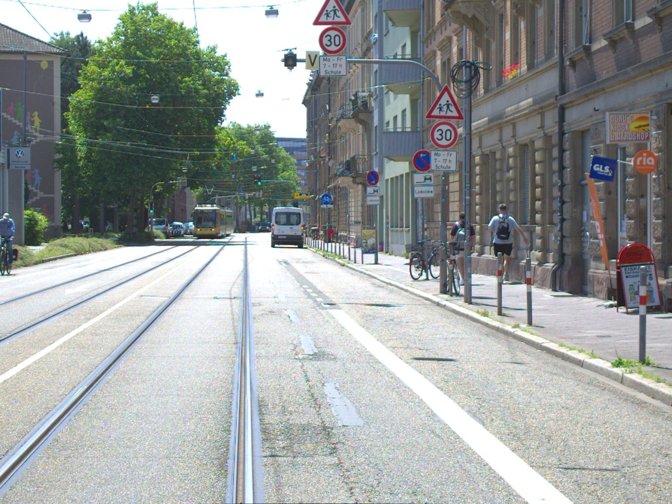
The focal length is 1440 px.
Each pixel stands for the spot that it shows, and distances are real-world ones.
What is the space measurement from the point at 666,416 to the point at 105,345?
7512mm

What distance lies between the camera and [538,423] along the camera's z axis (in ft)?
36.6

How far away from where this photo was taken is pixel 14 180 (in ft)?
259

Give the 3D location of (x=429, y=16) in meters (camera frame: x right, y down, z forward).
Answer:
(3.66, -9.17, 56.33)

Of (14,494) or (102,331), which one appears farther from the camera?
(102,331)

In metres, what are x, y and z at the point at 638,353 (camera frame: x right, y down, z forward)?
(3.38, 1.12, 16.18)

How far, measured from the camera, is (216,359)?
1564 cm

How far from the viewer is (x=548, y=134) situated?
33.6 m

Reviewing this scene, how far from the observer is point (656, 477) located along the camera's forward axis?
894cm

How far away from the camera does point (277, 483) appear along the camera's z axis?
8235 mm

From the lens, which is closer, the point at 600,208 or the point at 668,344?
the point at 668,344

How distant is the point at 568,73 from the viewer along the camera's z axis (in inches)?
1235

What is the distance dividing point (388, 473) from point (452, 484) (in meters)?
0.44

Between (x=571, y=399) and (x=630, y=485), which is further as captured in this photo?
(x=571, y=399)

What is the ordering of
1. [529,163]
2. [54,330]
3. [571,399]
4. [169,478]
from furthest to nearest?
[529,163] → [54,330] → [571,399] → [169,478]

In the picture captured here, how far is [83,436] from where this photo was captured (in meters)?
10.0

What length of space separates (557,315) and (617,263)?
4.40m

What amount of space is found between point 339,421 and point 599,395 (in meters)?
3.40

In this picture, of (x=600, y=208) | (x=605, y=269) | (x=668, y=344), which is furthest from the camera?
(x=600, y=208)

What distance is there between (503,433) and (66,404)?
3667mm

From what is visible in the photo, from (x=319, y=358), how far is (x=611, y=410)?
4.56m

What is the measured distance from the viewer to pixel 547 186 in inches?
1346

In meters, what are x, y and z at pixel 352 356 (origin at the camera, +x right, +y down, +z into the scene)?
(0.18, 1.17, 16.23)
